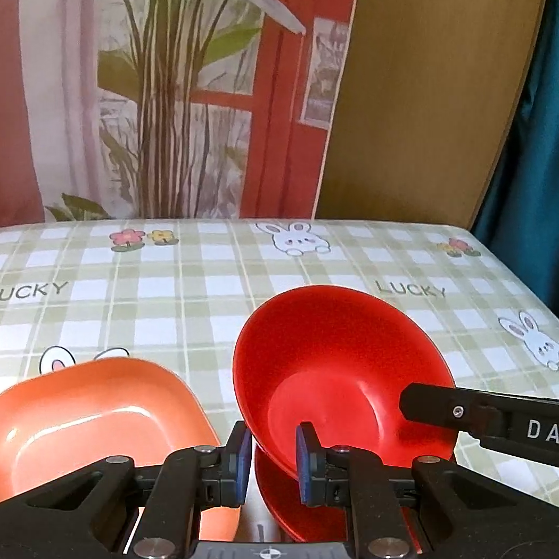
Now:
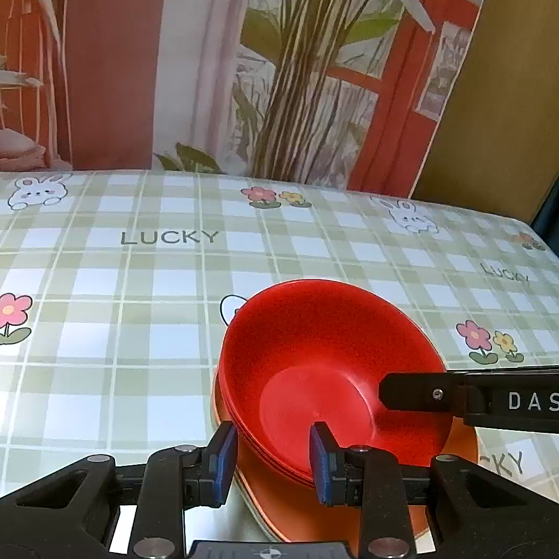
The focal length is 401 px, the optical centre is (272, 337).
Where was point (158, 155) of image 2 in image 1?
[48, 207]
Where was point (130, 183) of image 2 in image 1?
[12, 240]
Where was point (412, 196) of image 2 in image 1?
[315, 215]
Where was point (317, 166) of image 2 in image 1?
[203, 197]
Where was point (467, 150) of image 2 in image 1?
[375, 156]
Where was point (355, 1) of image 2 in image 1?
[206, 19]
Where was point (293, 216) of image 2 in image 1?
[151, 257]
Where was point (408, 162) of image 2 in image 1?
[302, 179]
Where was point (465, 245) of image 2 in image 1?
[362, 262]
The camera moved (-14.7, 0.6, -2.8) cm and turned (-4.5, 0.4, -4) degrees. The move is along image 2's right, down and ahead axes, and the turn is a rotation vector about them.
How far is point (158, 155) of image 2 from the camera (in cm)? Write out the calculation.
Same point in image 1: (48, 207)
Lens distortion: too large to triangulate
Depth by eye: about 47.8 cm
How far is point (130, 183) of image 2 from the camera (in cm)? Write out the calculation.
Same point in image 1: (12, 240)
Lens distortion: too large to triangulate
Depth by eye: about 41.5 cm
